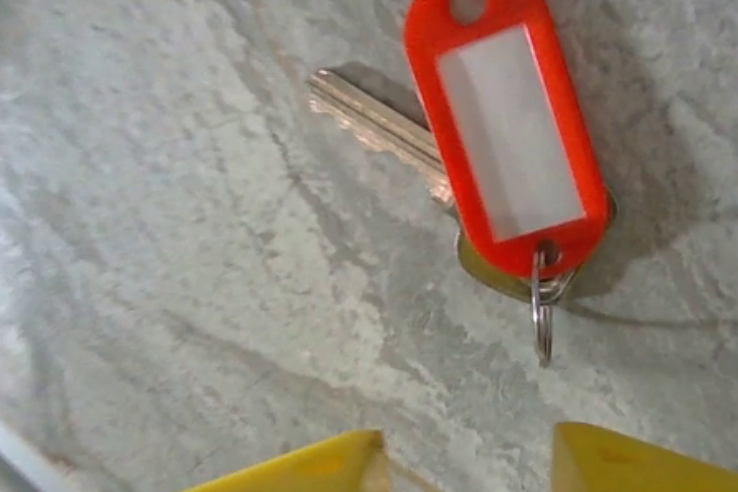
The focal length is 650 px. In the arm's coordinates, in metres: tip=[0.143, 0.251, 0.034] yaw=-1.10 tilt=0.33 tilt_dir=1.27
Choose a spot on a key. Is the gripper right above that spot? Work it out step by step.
Key: at (367, 118)
Going straight down, the gripper lands at: (495, 393)
Gap right in the image ≈ -0.019 m
Gap up in the image ≈ 0.048 m
Image right, in the arm's axes = (cos(yaw), sin(yaw)) = (cos(-1.10), sin(-1.10)) = (0.454, -0.891)
Image up, in the arm's axes = (-sin(yaw), cos(yaw)) = (0.891, 0.454)
Move = gap right × image right + gap up × image up = -0.019 × (0.454, -0.891) + 0.048 × (0.891, 0.454) = (0.034, 0.039) m
Goal = tip + move = (0.143, 0.251) + (0.034, 0.039) = (0.177, 0.290) m
Distance to move = √(0.034² + 0.039²) = 0.052 m
Lined up (within 0.02 m)? 0.052 ≥ 0.02, so no
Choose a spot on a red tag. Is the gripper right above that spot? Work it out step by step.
Red tag: at (512, 131)
Going straight down, the gripper lands at: (495, 393)
Gap right in the image ≈ 0.004 m
Gap up in the image ≈ 0.045 m
Image right, in the arm's axes = (cos(yaw), sin(yaw)) = (cos(-1.10), sin(-1.10)) = (0.454, -0.891)
Image up, in the arm's axes = (-sin(yaw), cos(yaw)) = (0.891, 0.454)
Move = gap right × image right + gap up × image up = 0.004 × (0.454, -0.891) + 0.045 × (0.891, 0.454) = (0.042, 0.017) m
Goal = tip + move = (0.143, 0.251) + (0.042, 0.017) = (0.185, 0.268) m
Distance to move = √(0.042² + 0.017²) = 0.045 m
Lined up (within 0.02 m)? 0.045 ≥ 0.02, so no
